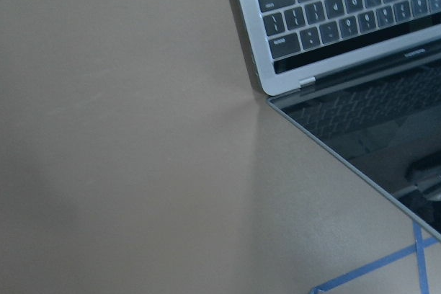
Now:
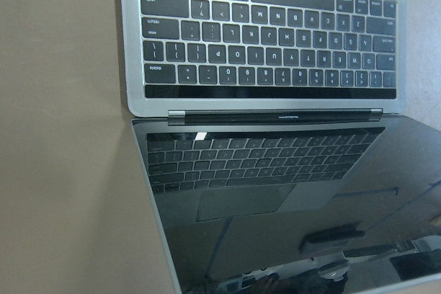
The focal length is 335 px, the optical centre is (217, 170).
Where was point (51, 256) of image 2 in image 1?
[223, 243]
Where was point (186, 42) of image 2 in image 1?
[302, 5]
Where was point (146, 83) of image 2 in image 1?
[274, 59]
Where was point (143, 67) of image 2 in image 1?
[268, 44]
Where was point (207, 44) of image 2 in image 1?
[323, 0]
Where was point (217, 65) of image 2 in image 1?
[337, 20]
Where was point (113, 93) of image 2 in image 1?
[243, 78]
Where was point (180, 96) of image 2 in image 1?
[307, 62]
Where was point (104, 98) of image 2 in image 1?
[236, 86]
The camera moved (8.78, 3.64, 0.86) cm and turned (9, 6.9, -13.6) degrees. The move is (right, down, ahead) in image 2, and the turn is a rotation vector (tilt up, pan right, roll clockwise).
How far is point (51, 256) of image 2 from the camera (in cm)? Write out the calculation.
Same point in image 1: (223, 243)
Lens distortion: small
Without the rotation = (223, 243) rotated by (-9, -6.9, 13.6) degrees = (157, 295)
Parallax in x = 157 - 51 = 106 px
Pixels from centre = 157 - 217 = -60 px
Depth = (focal length * move right - pixels from centre * move ahead) / parallax = (335 * 8.78 - (-60) * 0.86) / 106 = (2941.3 - (-51.6)) / 106 = 2992.9 / 106 = 28.2 cm
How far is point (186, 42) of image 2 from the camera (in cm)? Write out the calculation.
Same point in image 1: (302, 5)
Lens distortion: small
Without the rotation = (302, 5) rotated by (-9, -6.9, 13.6) degrees = (284, 87)
Parallax in x = 284 - 186 = 98 px
Pixels from centre = 284 - 217 = 67 px
Depth = (focal length * move right - pixels from centre * move ahead) / parallax = (335 * 8.78 - 67 * 0.86) / 98 = (2941.3 - 57.62) / 98 = 2883.68 / 98 = 29.4 cm
